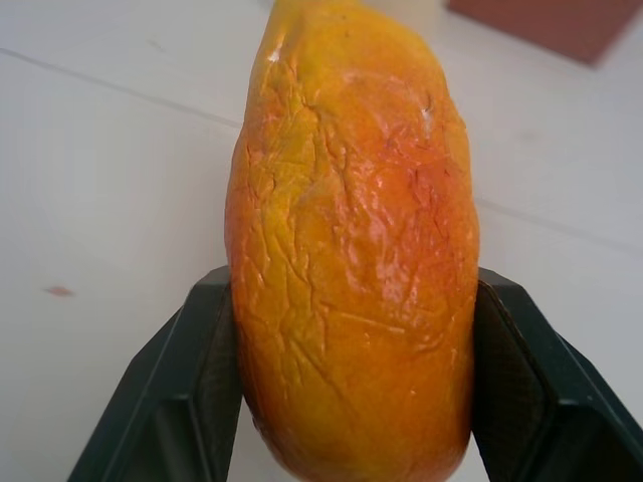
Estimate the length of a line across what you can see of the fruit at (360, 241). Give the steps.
Physical span ≈ 4.6 cm
Endpoints: (225, 241), (478, 241)
Apparent span = 478 − 225 = 253 px
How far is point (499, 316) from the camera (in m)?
0.066
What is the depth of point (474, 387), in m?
0.072
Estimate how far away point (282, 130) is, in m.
0.071
